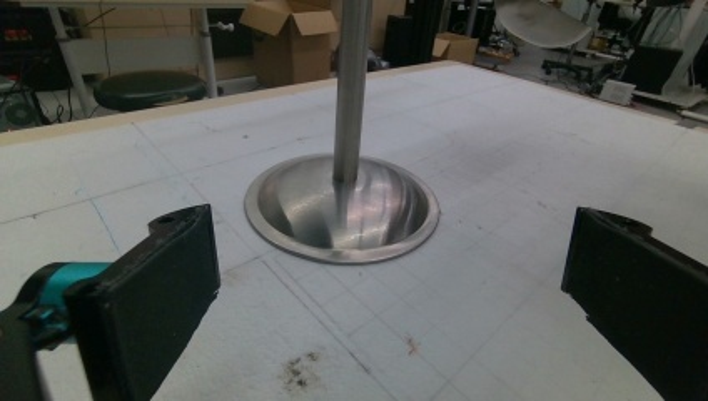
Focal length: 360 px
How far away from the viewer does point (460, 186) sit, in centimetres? about 32.6 cm
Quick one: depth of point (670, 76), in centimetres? about 279.3 cm
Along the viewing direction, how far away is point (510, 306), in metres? about 0.208 m
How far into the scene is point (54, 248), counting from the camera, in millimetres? about 217 mm
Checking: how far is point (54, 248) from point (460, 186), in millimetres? about 300 mm
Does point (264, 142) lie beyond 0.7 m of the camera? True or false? false
